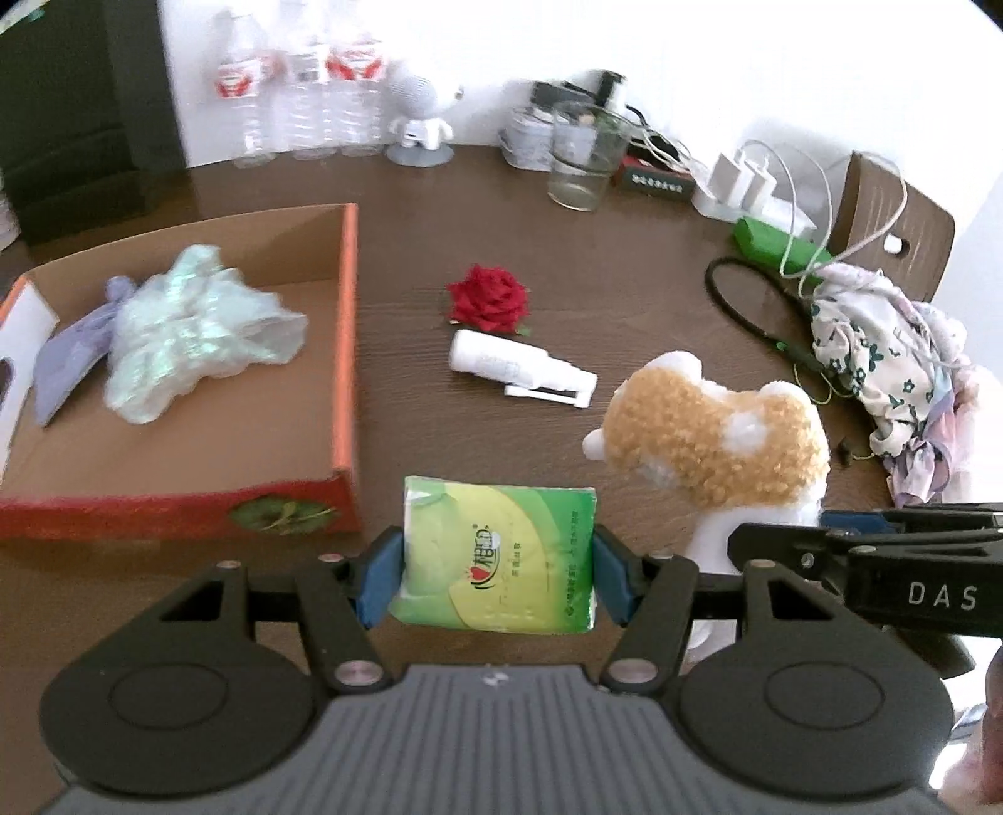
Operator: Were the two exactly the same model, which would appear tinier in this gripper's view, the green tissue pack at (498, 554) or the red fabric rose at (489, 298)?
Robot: the red fabric rose
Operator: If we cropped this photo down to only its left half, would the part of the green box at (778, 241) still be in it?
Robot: no
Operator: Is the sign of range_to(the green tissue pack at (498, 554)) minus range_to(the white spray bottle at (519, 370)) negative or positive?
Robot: negative
